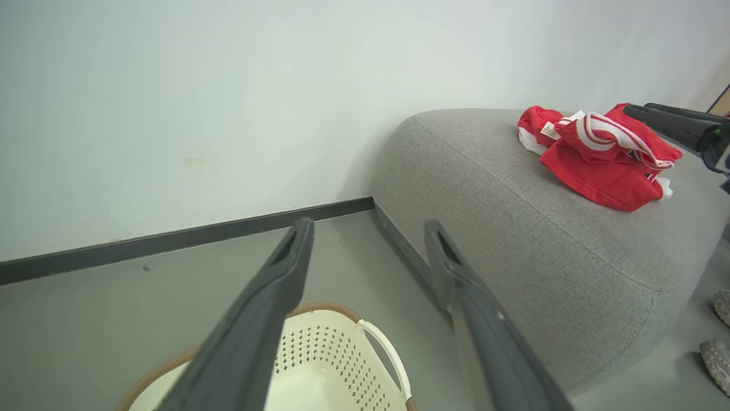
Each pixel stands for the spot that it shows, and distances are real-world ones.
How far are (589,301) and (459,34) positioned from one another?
0.545m

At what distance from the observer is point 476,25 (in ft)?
1.872

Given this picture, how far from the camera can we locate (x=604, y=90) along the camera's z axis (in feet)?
3.120

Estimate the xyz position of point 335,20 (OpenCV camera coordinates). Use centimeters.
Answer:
(-5.2, -32.7, 45.0)

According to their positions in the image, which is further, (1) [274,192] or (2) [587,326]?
(1) [274,192]

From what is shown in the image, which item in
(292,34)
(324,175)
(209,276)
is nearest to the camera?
(292,34)

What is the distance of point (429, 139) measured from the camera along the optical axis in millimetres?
524

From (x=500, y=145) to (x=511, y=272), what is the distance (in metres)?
0.220

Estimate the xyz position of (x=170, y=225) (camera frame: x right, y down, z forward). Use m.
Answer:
(-0.403, 0.017, 0.555)

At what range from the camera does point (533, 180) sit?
1.382 ft

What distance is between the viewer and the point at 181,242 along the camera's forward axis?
22.44 inches

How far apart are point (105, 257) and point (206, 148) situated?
0.292 m

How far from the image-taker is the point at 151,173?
47.0 cm

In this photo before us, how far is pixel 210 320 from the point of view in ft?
1.572

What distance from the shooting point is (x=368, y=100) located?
582 mm

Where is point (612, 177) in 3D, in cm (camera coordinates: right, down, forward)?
(34.3, -5.6, 37.5)

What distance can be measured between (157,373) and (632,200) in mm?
635

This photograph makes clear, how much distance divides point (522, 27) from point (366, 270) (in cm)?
66.8

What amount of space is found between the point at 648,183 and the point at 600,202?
60 millimetres

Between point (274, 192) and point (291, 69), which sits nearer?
point (291, 69)

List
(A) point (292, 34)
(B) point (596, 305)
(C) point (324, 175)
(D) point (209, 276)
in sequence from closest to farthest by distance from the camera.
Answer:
(B) point (596, 305), (A) point (292, 34), (D) point (209, 276), (C) point (324, 175)

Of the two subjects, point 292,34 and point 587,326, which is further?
point 292,34

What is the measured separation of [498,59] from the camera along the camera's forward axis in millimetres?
654
